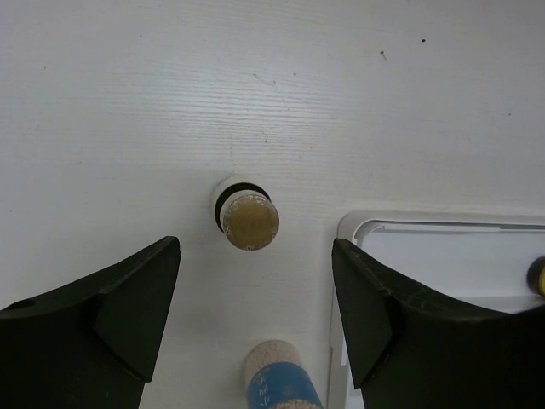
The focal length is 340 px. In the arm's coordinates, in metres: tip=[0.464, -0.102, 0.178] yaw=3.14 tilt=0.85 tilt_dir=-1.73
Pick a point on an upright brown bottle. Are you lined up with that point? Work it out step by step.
Upright brown bottle: pixel (249, 223)
Going straight down, the gripper lands at: (250, 240)
Error right in the picture ≈ 0.000 m
Error up in the picture ≈ 0.008 m
Picture right, in the arm's axes = (cos(yaw), sin(yaw)) = (cos(3.14), sin(3.14)) = (-1.000, 0.002)
Picture up, in the arm's axes = (-sin(yaw), cos(yaw)) = (-0.002, -1.000)
Move = error right × picture right + error up × picture up = 0.000 × (-1.000, 0.002) + 0.008 × (-0.002, -1.000) = (0.000, -0.008) m
New position = tip + move = (0.464, -0.102) + (0.000, -0.008) = (0.464, -0.110) m
Length of the move = √(0.000² + (-0.008)²) = 0.008 m
Lined up (within 0.02 m)? 0.008 < 0.02, so yes
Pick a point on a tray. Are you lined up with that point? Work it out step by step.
Tray: pixel (358, 223)
Going straight down, the gripper lands at: (250, 240)
Error right in the picture ≈ 0.108 m
Error up in the picture ≈ -0.005 m, ignoring height (the point only appears above the landing spot because of the viewpoint)
Picture right, in the arm's axes = (cos(yaw), sin(yaw)) = (cos(3.14), sin(3.14)) = (-1.000, 0.002)
Picture up, in the arm's axes = (-sin(yaw), cos(yaw)) = (-0.002, -1.000)
Move = error right × picture right + error up × picture up = 0.108 × (-1.000, 0.002) + (-0.005) × (-0.002, -1.000) = (-0.108, 0.005) m
New position = tip + move = (0.464, -0.102) + (-0.108, 0.005) = (0.356, -0.097) m
Length of the move = √((-0.108)² + 0.005²) = 0.108 m
Lined up (within 0.02 m)? 0.108 ≥ 0.02, so no
